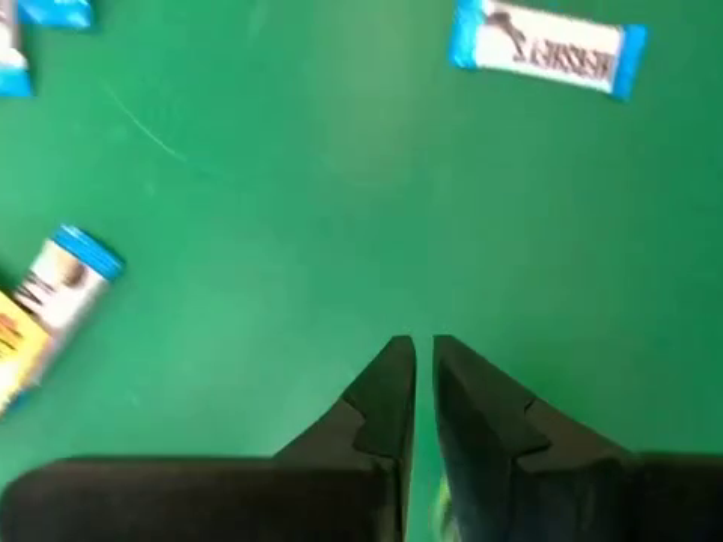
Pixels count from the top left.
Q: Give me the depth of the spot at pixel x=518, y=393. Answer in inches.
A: 3 inches.
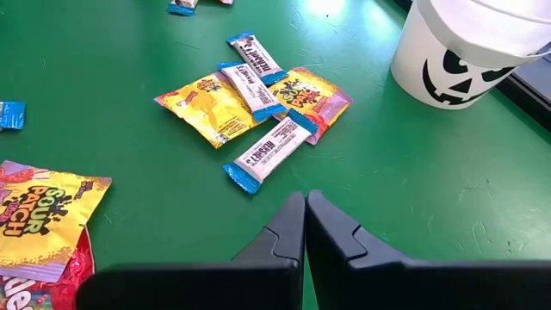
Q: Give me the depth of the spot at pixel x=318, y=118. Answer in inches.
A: 11 inches.
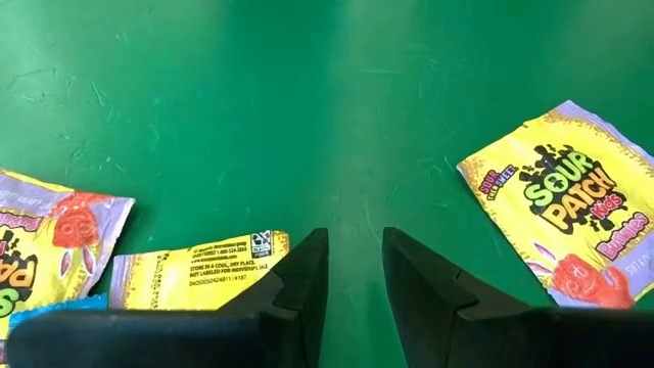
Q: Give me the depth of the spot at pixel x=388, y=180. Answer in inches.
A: 6 inches.
